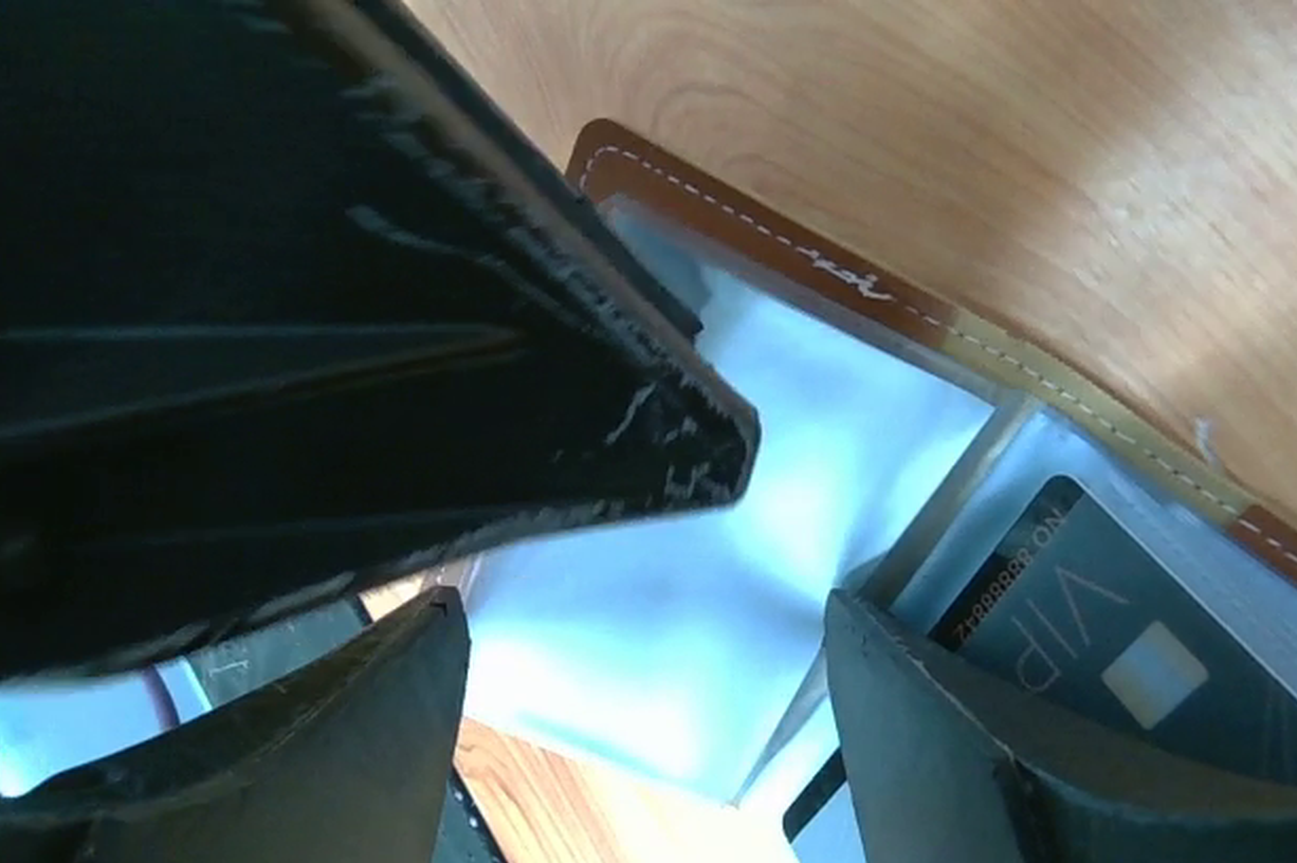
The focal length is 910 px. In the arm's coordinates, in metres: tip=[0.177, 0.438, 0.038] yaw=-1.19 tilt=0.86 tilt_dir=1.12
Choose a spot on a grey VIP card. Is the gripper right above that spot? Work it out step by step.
Grey VIP card: pixel (1073, 618)
Where the gripper would land: (621, 612)
Offset right in the picture ~ 0.066 m
Offset up in the picture ~ 0.010 m
Picture right, in the arm's axes = (cos(yaw), sin(yaw)) = (cos(-1.19), sin(-1.19)) = (0.372, -0.928)
Picture up, in the arm's axes = (-sin(yaw), cos(yaw)) = (0.928, 0.372)
Move = offset right * picture right + offset up * picture up = 0.066 * (0.372, -0.928) + 0.010 * (0.928, 0.372) = (0.034, -0.058) m
Target = tip + move = (0.177, 0.438) + (0.034, -0.058) = (0.211, 0.380) m
Distance to move = sqrt(0.034**2 + (-0.058)**2) = 0.067 m
Lined up (within 0.02 m)? 0.067 >= 0.02, so no
